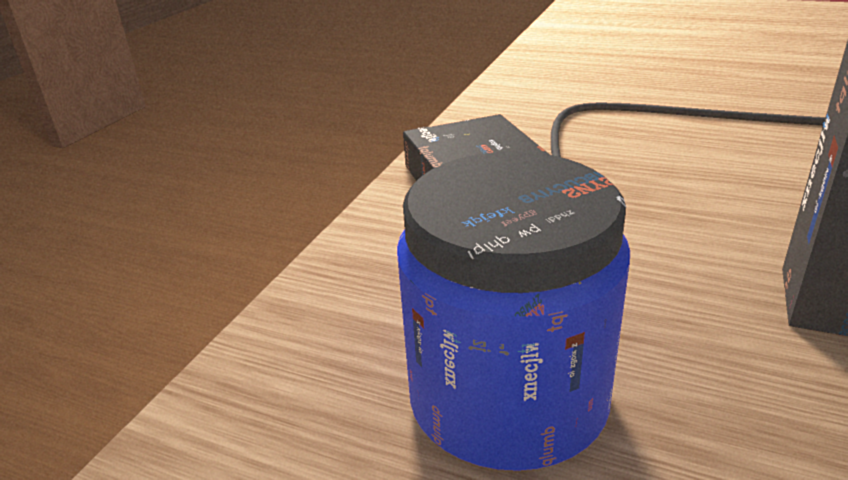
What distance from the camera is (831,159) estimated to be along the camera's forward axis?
282 mm

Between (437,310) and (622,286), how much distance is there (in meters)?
0.06

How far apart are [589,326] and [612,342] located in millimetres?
23

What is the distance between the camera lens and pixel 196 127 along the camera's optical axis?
2.76 m

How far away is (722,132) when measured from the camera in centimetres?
50.3

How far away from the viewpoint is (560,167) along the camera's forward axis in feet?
0.82

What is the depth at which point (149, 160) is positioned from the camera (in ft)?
8.22

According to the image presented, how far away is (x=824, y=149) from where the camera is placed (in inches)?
11.74

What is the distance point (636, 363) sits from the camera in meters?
0.30

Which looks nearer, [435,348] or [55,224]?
[435,348]

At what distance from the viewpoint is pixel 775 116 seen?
1.674 feet

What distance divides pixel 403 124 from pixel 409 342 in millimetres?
2478

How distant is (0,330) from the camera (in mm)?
1675

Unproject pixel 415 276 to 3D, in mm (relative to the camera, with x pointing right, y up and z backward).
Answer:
(-3, -12, -226)

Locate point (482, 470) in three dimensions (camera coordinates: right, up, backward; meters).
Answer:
(0.022, -0.088, -0.255)

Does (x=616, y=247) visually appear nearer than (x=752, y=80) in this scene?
Yes

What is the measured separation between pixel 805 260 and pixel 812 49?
0.46m

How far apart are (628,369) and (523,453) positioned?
0.262ft

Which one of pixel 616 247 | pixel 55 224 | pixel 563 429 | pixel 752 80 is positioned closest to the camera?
pixel 616 247

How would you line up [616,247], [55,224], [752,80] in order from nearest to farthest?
1. [616,247]
2. [752,80]
3. [55,224]

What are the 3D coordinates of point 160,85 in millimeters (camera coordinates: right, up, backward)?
(-1286, 754, -3253)

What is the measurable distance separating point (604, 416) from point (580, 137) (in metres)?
0.29
